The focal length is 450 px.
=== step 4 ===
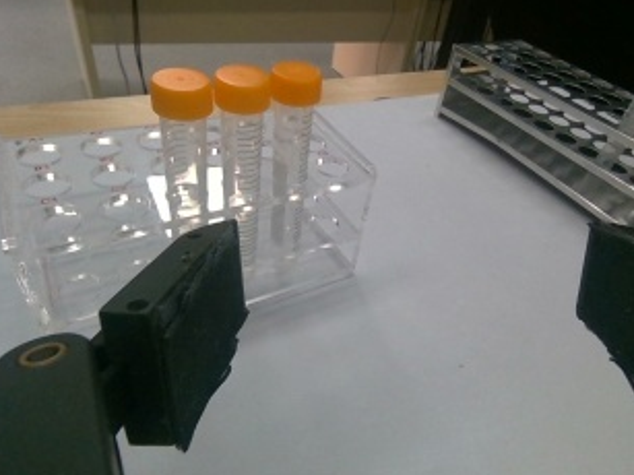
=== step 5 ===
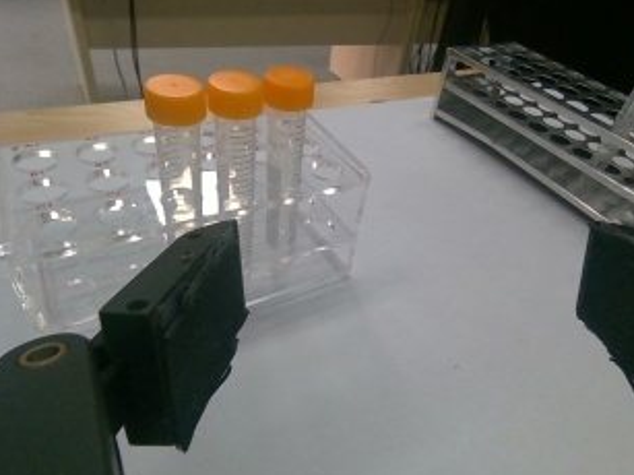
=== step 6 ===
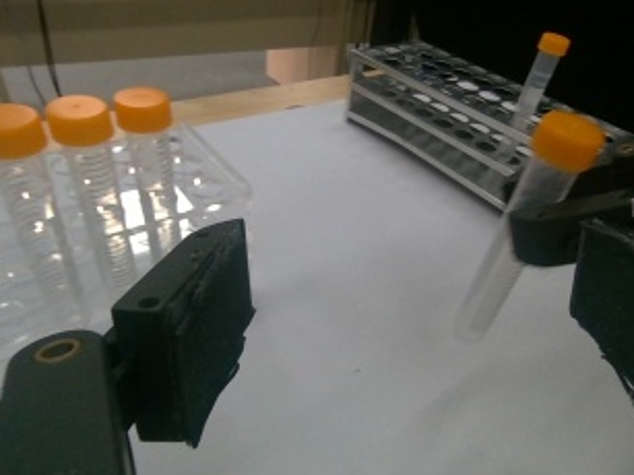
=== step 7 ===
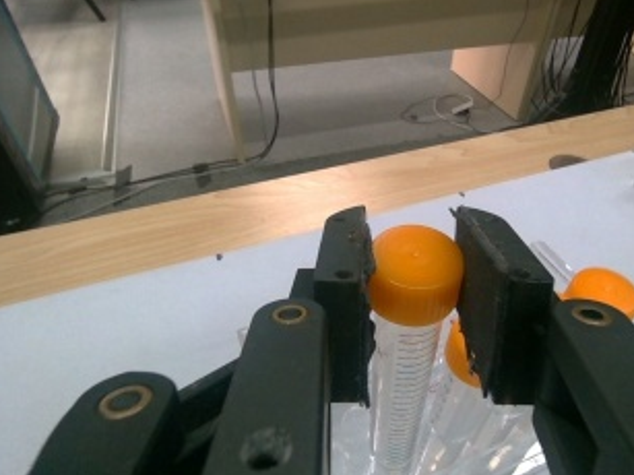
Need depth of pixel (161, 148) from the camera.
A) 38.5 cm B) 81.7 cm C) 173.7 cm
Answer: C)
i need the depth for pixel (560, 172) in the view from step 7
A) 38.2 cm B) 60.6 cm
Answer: A)
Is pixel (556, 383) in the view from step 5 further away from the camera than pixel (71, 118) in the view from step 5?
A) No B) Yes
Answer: A)
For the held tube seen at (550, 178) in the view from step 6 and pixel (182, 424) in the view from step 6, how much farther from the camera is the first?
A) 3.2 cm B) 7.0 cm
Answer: B)
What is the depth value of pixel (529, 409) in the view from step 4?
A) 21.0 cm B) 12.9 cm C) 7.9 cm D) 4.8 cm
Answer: A)
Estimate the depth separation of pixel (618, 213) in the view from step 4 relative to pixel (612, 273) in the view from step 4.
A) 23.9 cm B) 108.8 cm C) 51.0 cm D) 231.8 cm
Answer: A)
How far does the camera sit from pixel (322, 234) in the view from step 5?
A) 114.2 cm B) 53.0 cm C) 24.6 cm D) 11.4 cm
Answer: C)
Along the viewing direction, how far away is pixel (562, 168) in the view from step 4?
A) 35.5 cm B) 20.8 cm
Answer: A)
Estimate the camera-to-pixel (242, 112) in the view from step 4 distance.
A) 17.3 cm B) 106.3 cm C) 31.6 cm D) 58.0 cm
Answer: A)
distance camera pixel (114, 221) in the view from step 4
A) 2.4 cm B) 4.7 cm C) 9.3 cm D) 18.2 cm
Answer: D)
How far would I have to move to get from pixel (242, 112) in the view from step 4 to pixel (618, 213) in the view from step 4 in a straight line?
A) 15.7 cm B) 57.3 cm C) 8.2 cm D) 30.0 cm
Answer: D)
